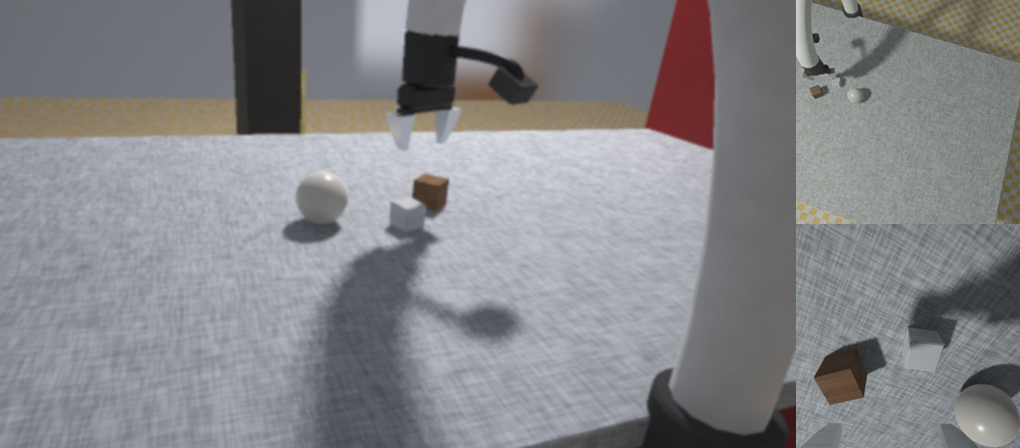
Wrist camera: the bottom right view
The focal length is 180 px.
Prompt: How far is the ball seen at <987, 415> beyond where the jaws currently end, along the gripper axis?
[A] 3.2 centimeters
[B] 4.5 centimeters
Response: B

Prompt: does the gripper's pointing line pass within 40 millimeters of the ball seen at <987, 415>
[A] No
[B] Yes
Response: A

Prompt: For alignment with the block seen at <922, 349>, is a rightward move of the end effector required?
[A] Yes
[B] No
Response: A

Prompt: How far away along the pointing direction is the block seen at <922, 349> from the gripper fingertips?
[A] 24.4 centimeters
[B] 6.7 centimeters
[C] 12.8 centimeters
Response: B

